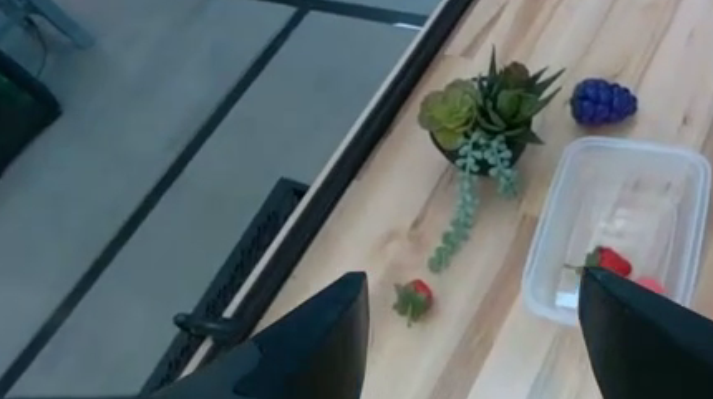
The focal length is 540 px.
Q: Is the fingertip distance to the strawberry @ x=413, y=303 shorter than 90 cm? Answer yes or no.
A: yes
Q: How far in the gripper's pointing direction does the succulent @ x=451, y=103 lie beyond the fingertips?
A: 41.7 cm
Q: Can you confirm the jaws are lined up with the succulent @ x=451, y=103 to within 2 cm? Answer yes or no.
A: no
